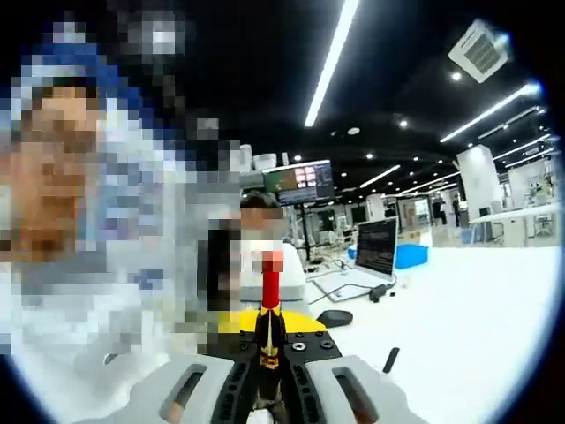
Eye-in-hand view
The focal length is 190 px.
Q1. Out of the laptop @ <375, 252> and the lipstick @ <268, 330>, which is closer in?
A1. lipstick

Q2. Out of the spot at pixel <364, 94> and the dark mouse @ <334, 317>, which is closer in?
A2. dark mouse @ <334, 317>

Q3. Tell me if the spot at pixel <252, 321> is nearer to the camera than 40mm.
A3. No.

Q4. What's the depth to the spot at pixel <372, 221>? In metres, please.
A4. 0.788

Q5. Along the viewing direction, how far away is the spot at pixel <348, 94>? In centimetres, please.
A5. 234.6

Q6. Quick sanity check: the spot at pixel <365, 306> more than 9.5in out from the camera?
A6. Yes.

